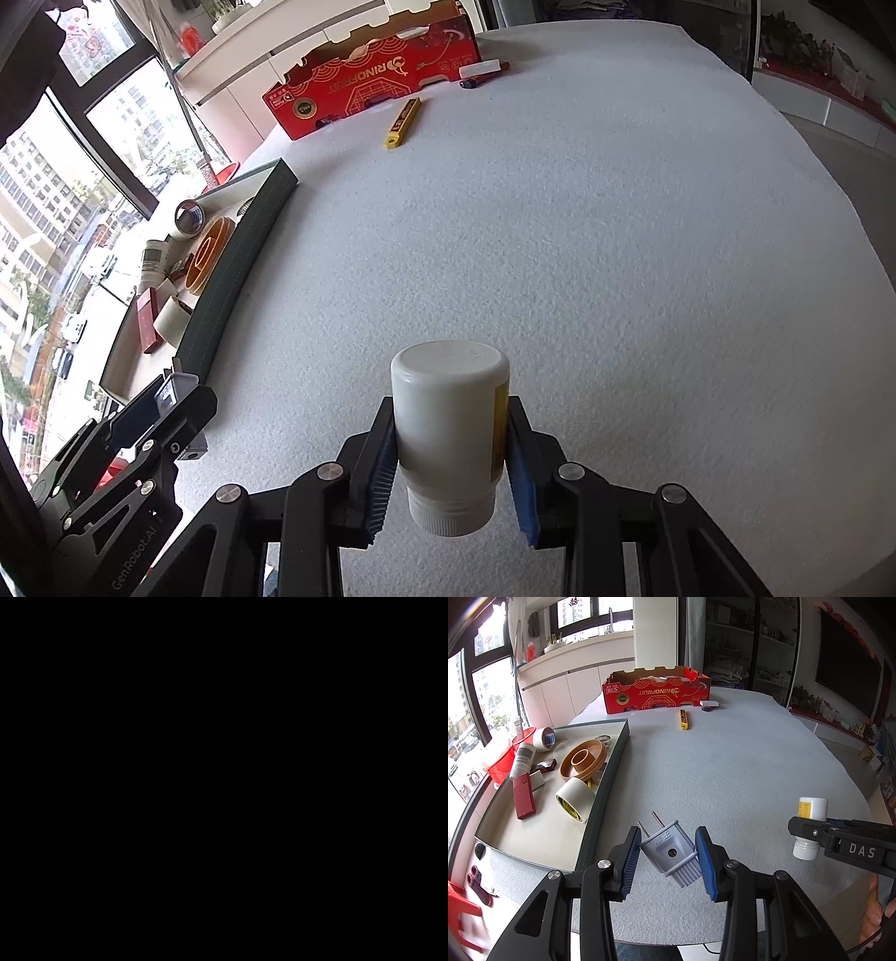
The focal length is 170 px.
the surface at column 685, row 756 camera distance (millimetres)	280
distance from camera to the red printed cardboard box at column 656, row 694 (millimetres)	402
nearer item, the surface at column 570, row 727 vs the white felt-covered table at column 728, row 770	white felt-covered table at column 728, row 770
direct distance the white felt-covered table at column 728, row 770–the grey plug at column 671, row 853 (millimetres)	190
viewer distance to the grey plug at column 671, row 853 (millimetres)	105
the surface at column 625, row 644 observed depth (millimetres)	827
